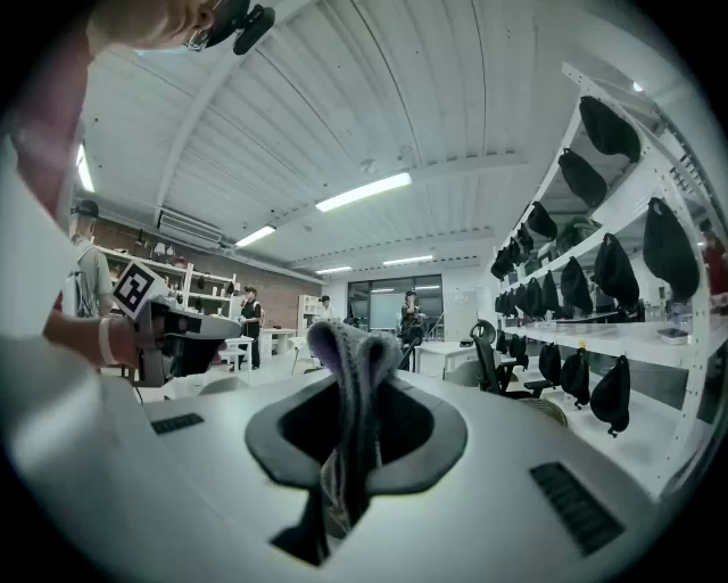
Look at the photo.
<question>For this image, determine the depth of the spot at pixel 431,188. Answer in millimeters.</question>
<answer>about 2129 mm</answer>
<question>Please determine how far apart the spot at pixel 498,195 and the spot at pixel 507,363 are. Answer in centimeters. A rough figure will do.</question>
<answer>about 236 cm</answer>
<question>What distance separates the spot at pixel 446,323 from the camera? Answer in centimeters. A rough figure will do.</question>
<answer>about 448 cm</answer>
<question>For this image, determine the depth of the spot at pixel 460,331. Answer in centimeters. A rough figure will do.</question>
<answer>about 422 cm</answer>
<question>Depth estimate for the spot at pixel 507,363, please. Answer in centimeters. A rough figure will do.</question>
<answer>about 120 cm</answer>
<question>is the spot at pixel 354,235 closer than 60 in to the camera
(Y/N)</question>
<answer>N</answer>
